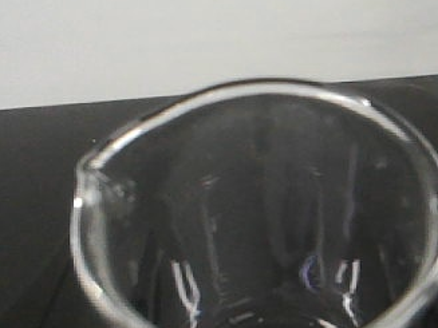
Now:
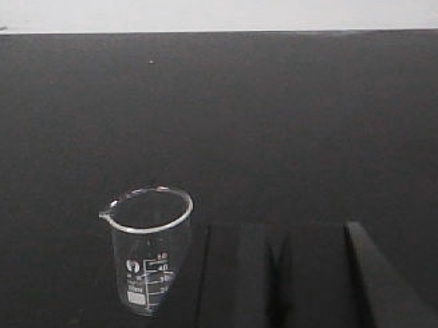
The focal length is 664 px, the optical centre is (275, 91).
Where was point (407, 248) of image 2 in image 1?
out of view
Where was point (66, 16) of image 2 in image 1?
[7, 93]
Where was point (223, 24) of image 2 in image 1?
[162, 89]
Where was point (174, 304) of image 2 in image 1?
on the gripper
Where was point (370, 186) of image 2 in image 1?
hidden
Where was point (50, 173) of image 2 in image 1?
[6, 285]
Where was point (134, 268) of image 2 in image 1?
out of view
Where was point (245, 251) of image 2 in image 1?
on the gripper
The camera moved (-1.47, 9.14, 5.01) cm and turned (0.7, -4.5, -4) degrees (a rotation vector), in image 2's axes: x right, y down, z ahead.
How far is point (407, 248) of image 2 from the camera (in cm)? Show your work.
Same point in image 1: out of view, so can't triangulate
Estimated depth ≈ 42.4 cm
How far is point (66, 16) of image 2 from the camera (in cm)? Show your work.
Same point in image 1: (7, 93)
Lens distortion: small
With the camera's turn undone = (7, 93) rotated by (-0.7, 4.5, 4) degrees = (66, 85)
Parallax in y = 85 - 16 = 69 px
Pixels from centre = 85 - 91 = -6 px
Depth = (focal length × move down - pixels from centre × move ahead) / parallax = (664 × 9.14 - (-6) × 5.01) / 69 = (6068.96 - (-30.06)) / 69 = 6099.02 / 69 = 88.4 cm
